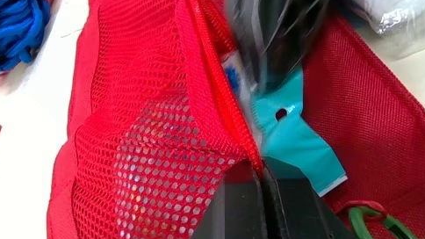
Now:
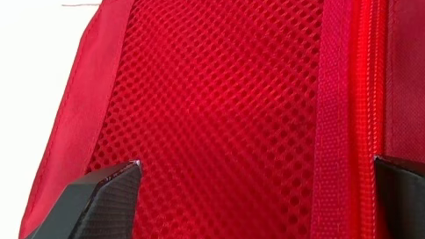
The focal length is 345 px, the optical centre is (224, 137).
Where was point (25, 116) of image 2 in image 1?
[29, 200]
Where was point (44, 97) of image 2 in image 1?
[39, 184]
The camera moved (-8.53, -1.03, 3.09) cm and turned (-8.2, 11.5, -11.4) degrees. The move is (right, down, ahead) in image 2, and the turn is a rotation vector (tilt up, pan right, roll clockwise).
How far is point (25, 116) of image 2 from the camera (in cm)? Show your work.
In image 1: (29, 200)
Lens distortion: small
Without the rotation = (29, 200) rotated by (8.2, -11.5, 11.4) degrees = (-78, 103)
Shift in x = -78 - 25 = -103 px
Pixels from centre = -78 - 224 = -302 px
Depth = (focal length * move right - pixels from centre * move ahead) / shift = (345 * (-8.53) - (-302) * 3.09) / (-103) = (-2942.85 - (-933.18)) / (-103) = -2009.67 / (-103) = 19.5 cm
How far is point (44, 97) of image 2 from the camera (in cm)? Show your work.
In image 1: (39, 184)
Lens distortion: small
Without the rotation = (39, 184) rotated by (8.2, -11.5, 11.4) degrees = (-63, 87)
Shift in x = -63 - 44 = -107 px
Pixels from centre = -63 - 224 = -287 px
Depth = (focal length * move right - pixels from centre * move ahead) / shift = (345 * (-8.53) - (-287) * 3.09) / (-107) = (-2942.85 - (-886.83)) / (-107) = -2056.02 / (-107) = 19.2 cm
